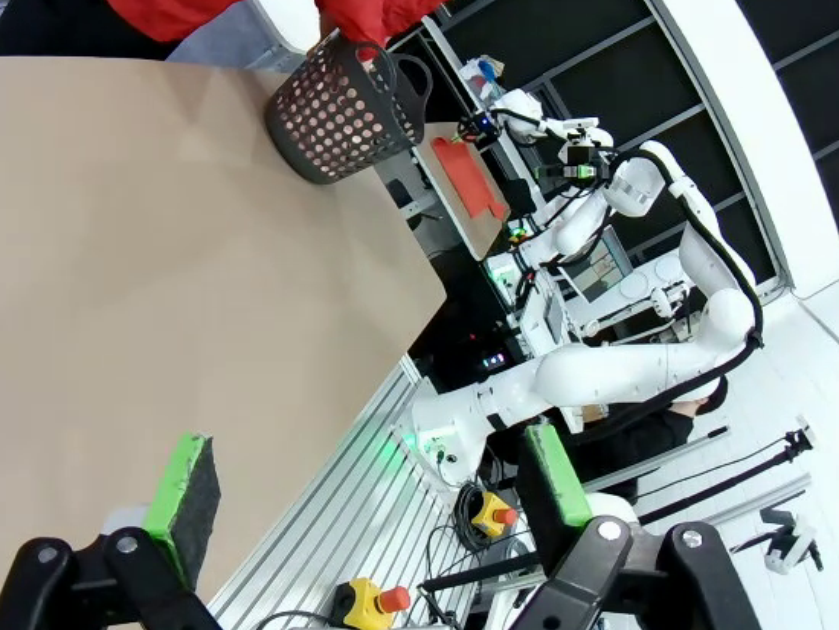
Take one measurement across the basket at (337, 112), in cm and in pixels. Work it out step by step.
Physical span ≈ 22.0 cm
Edges: (300, 67), (399, 153)
Span in pixels = √((399 - 300)² + (153 - 67)²) = 131 px
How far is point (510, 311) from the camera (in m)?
2.107
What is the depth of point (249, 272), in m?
0.701
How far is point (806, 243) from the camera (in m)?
3.764
